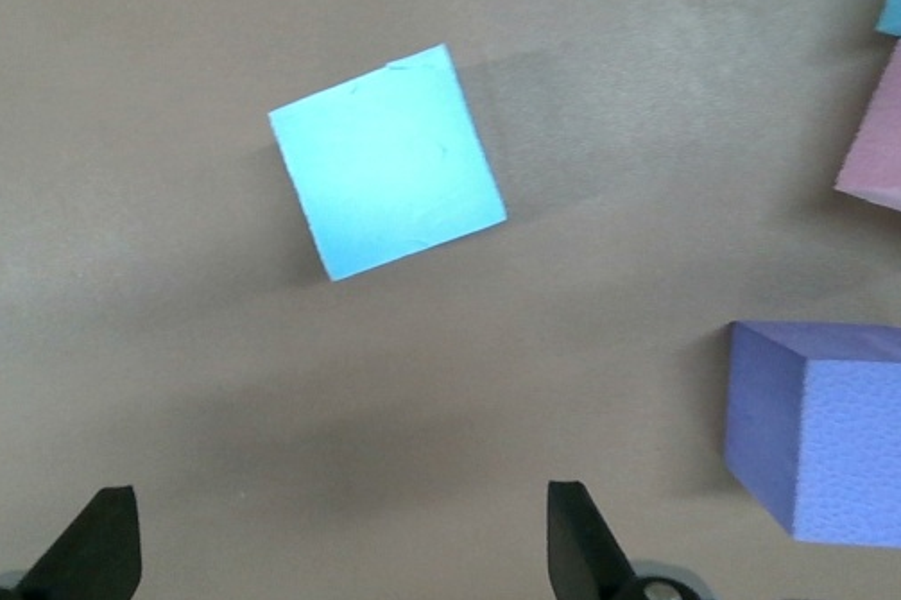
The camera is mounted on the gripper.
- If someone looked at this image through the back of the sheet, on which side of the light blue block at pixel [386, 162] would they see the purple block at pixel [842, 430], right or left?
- Left
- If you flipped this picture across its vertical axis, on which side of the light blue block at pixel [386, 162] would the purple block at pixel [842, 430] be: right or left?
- Left
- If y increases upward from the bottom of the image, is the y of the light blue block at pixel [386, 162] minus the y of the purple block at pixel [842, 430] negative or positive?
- Positive
